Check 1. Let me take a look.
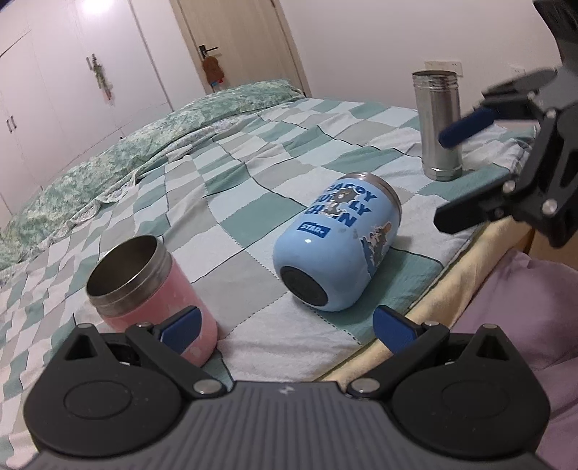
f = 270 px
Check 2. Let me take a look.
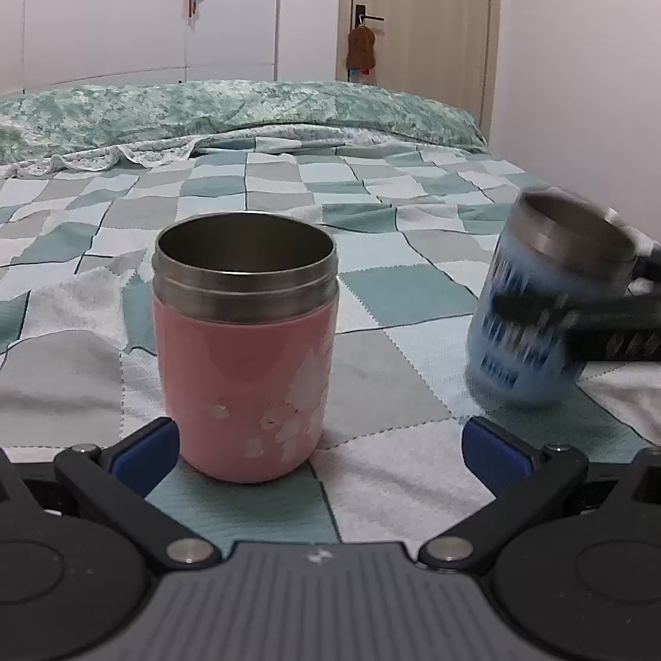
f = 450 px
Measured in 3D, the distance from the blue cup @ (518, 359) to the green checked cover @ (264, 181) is 22.9in.
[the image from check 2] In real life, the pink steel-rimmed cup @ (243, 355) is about 5.1in long.
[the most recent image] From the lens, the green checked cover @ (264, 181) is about 27.8in away.
